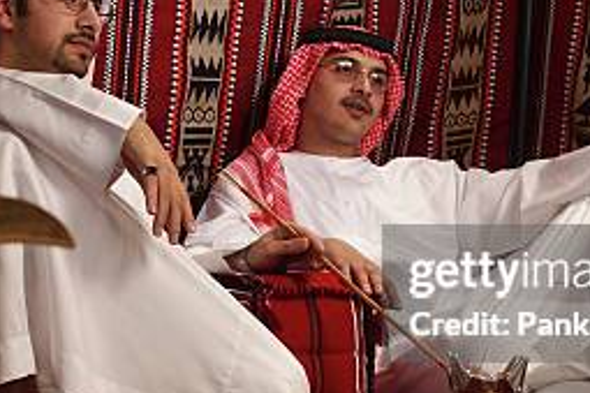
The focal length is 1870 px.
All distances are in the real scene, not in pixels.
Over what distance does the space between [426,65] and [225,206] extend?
0.88m

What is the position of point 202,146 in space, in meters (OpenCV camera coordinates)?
(-0.24, -0.13, 4.83)

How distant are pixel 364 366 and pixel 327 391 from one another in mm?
122

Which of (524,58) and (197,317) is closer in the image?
(197,317)

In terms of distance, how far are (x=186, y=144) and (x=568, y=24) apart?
4.02 feet

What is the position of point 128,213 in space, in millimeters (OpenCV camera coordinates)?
(-338, 35, 3786)

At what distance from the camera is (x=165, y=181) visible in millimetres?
3656

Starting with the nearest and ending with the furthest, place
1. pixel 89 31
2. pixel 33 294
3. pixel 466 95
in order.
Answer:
pixel 33 294 → pixel 89 31 → pixel 466 95

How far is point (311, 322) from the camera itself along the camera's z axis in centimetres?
414

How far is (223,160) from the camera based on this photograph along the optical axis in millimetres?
4938

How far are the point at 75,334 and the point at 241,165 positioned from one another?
1258 mm

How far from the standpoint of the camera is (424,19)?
522 cm

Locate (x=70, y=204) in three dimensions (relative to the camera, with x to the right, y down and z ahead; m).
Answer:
(-0.45, 0.02, 3.74)

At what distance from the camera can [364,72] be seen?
15.9 feet

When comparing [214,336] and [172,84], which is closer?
[214,336]

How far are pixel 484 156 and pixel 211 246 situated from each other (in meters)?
1.12

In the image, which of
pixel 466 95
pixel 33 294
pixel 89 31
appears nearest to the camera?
pixel 33 294

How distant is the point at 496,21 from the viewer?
531cm

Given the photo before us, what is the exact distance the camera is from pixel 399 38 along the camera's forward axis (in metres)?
5.17

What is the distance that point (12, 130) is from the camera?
12.3 feet

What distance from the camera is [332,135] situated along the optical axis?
4950mm

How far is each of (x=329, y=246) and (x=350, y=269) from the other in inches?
4.1
